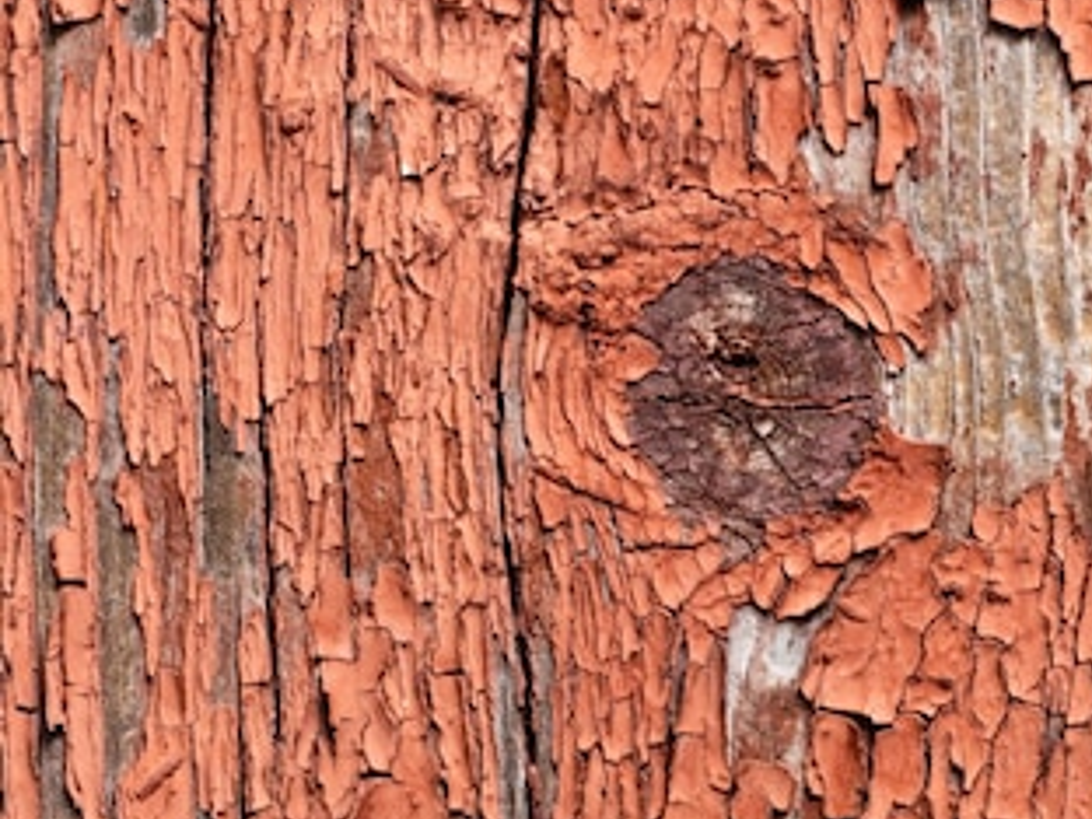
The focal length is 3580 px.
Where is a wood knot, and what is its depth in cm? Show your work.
Position in the image: (754, 397)
Opposite edges: (722, 260), (778, 516)
Apparent span = sqrt((778 - 722)^2 + (516 - 260)^2) = 262 px
Real span: about 2.5 cm
Depth = focal length * real span / apparent span = 3580 * 2.5 / 262 = 34.2 cm
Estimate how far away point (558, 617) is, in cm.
34.5
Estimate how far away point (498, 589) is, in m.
0.35
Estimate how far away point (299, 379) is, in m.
0.35
